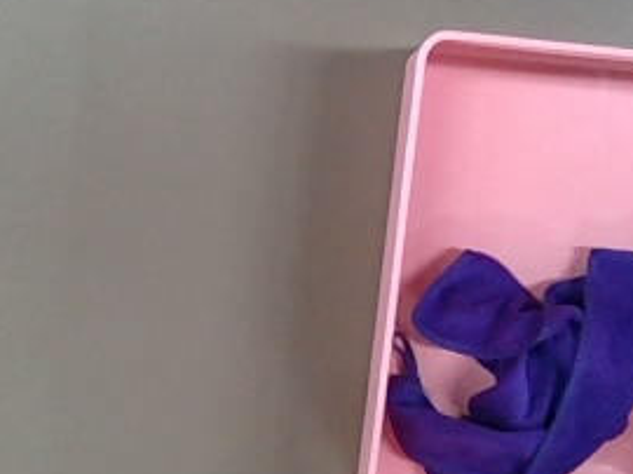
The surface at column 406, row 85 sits 52.3 centimetres from the camera.
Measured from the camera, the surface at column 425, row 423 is 56.8 centimetres away.
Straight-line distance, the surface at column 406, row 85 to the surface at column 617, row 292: 18.0 centimetres.
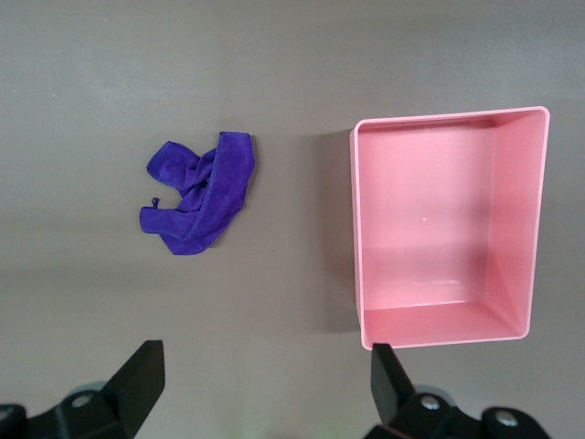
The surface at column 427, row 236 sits 56.8 centimetres from the camera.
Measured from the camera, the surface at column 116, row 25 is 49.1 centimetres away.
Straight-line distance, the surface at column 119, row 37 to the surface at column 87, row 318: 45.5 centimetres.
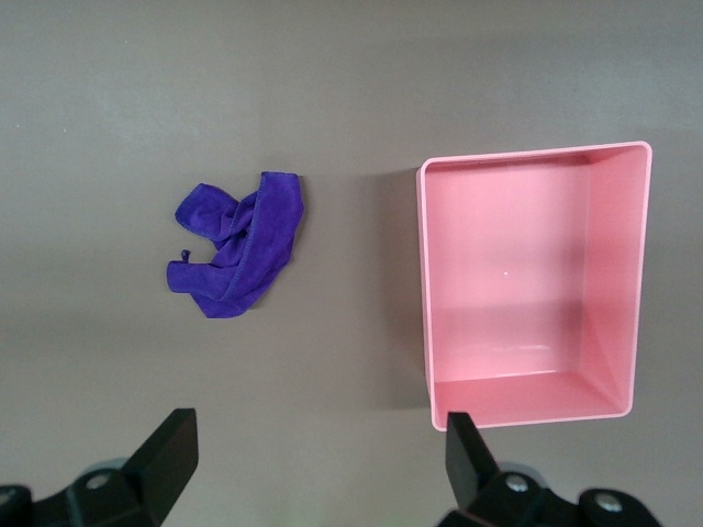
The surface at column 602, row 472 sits 64.4 centimetres from the camera.
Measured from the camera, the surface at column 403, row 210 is 54.8 centimetres away.
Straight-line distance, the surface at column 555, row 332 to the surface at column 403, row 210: 27.3 centimetres.
